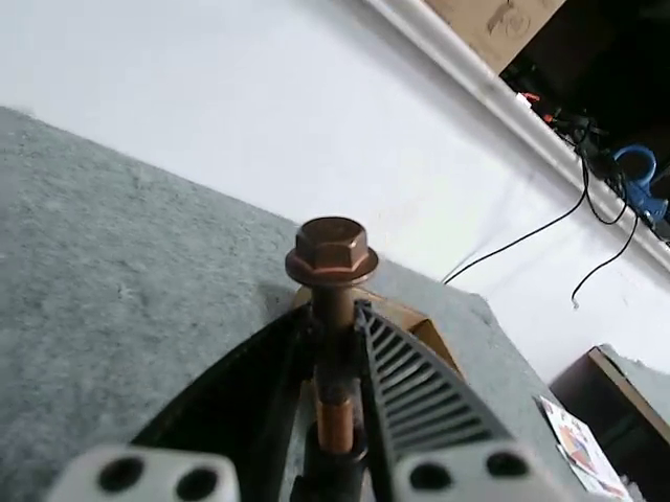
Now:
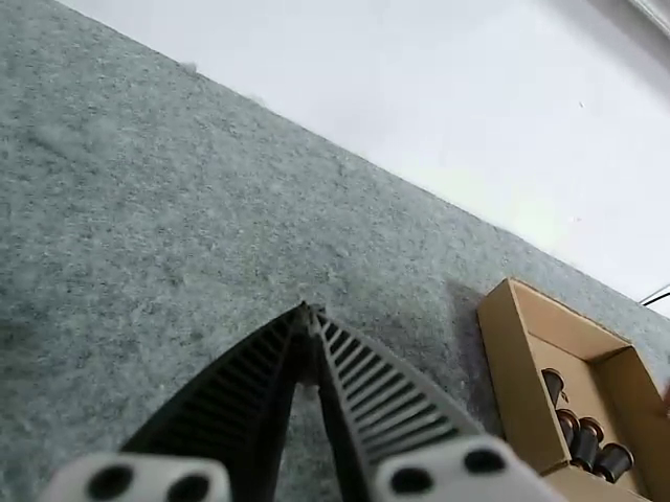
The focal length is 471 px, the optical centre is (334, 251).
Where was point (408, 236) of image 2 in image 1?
[216, 244]
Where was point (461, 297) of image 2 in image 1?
[273, 297]
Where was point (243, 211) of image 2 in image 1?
[7, 234]
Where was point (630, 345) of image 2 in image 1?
[427, 318]
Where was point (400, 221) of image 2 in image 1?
[207, 230]
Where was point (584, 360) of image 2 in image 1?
hidden
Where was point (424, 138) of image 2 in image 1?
[225, 146]
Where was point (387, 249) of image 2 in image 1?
[193, 259]
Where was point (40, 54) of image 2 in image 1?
out of view
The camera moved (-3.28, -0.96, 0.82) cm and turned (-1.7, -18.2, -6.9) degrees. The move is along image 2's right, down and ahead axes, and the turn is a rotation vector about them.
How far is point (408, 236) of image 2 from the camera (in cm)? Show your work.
Match in image 1: (216, 244)
Lens distortion: small
Without the rotation = (216, 244) rotated by (1.7, 18.2, 6.9) degrees = (370, 225)
Disparity in x = 370 − 408 = -38 px
Pixels from centre = 370 − 334 = 36 px
Depth = (focal length × move right − pixels from centre × move ahead) / disparity = (471 × (-3.28) − 36 × 0.82) / (-38) = (-1544.88 − 29.52) / (-38) = -1574.4 / (-38) = 41.4 cm
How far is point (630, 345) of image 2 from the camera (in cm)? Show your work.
Match in image 1: (427, 318)
Lens distortion: small
Without the rotation = (427, 318) rotated by (1.7, 18.2, 6.9) degrees = (588, 333)
Disparity in x = 588 − 630 = -42 px
Pixels from centre = 588 − 334 = 254 px
Depth = (focal length × move right − pixels from centre × move ahead) / disparity = (471 × (-3.28) − 254 × 0.82) / (-42) = (-1544.88 − 208.28) / (-42) = -1753.16 / (-42) = 41.7 cm
